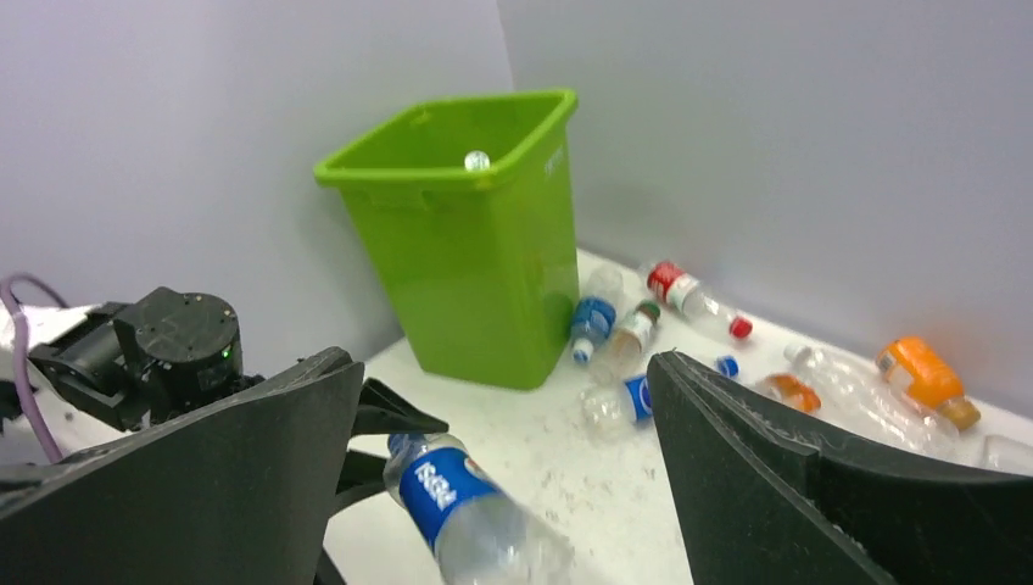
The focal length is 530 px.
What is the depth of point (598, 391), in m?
0.729
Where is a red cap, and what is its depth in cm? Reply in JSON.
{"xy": [741, 329], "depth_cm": 79.2}
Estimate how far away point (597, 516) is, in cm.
63.2
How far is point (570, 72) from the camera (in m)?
0.904
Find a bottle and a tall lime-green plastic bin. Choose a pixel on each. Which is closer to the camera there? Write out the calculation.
Bottle: at (492, 545), depth: about 30.3 cm
Tall lime-green plastic bin: at (464, 230), depth: about 65.1 cm
Comparison: 30.3 < 65.1
Closer: bottle
